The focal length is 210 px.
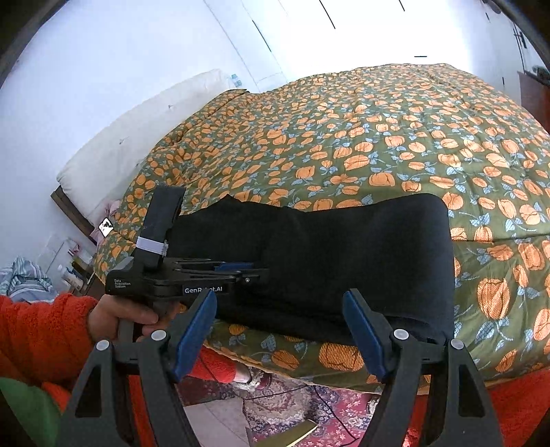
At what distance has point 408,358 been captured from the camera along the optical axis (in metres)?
0.058

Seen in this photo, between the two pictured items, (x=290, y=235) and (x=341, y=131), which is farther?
(x=341, y=131)

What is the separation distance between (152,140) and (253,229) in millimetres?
1124

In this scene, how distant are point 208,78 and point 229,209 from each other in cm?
163.6

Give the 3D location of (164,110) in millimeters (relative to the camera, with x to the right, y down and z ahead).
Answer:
(-749, -835, 1067)

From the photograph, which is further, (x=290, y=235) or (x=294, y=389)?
(x=294, y=389)

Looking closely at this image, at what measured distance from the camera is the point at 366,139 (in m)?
0.428

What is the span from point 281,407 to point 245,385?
0.463ft

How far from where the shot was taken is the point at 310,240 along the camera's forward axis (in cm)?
24.4

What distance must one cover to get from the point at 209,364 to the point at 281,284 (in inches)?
15.38

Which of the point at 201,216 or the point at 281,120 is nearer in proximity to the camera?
the point at 201,216

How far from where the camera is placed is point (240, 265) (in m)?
0.253

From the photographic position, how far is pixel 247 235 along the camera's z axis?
0.353m

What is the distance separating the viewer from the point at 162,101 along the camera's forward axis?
1.058 m

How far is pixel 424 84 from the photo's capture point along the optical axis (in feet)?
1.798

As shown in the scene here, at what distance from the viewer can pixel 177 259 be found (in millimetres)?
239

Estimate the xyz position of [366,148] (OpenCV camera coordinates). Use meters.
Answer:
(0.193, -0.192, 0.405)
